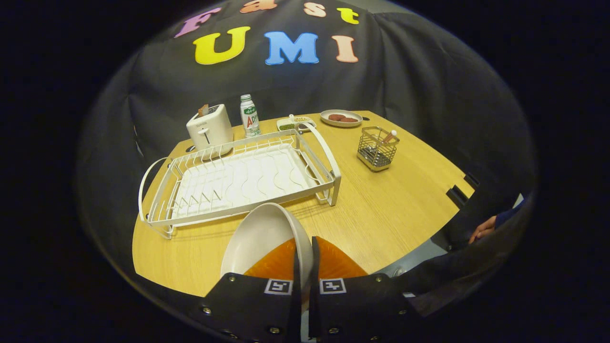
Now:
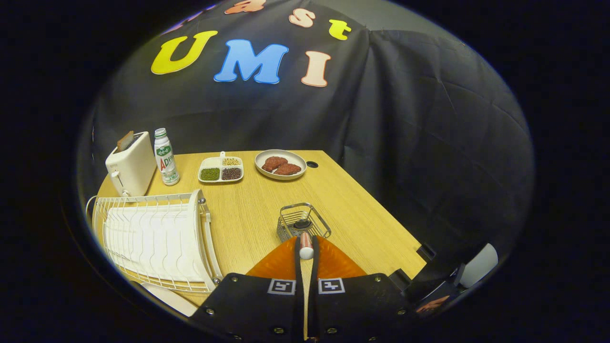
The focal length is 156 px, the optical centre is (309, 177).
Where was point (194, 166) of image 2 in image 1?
[270, 126]
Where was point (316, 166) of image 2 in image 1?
[368, 119]
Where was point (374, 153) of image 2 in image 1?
[411, 112]
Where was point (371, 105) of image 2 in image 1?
[399, 73]
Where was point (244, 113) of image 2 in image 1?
[297, 87]
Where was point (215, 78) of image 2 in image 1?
[267, 62]
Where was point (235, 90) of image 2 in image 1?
[285, 70]
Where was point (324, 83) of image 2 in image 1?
[355, 59]
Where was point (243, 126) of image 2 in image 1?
[298, 98]
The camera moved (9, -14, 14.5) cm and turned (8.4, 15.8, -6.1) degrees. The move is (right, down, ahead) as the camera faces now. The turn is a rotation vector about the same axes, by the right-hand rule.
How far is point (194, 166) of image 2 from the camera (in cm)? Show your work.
Same point in image 1: (270, 126)
Lens distortion: too large to triangulate
Depth: about 45.2 cm
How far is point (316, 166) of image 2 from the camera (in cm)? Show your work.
Same point in image 1: (368, 119)
Lens distortion: too large to triangulate
Depth: about 64.8 cm
